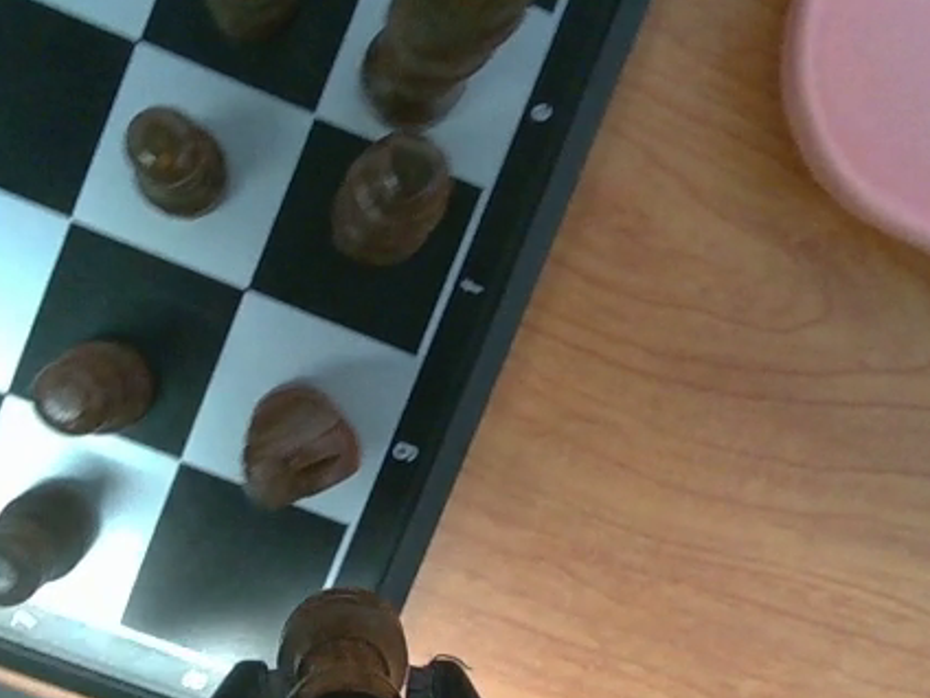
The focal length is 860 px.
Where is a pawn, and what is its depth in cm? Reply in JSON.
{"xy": [391, 200], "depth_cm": 11.0}
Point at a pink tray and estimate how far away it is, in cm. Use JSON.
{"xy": [913, 60], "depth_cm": 16.8}
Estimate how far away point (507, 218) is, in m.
0.150
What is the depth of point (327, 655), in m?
0.101
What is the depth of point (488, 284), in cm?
15.1
